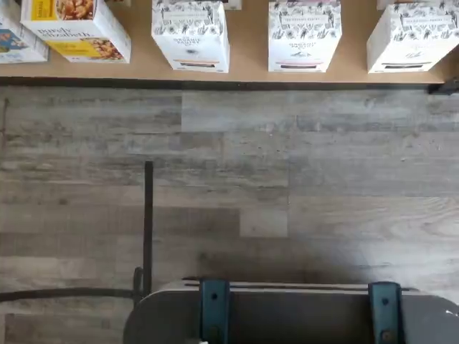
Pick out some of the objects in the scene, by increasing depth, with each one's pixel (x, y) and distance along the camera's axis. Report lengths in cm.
white patterned box: [414, 36], 71.9 cm
white patterned box: [304, 36], 72.8 cm
white patterned box: [190, 35], 74.3 cm
yellow and white box: [81, 31], 77.4 cm
yellow and white box: [18, 44], 85.8 cm

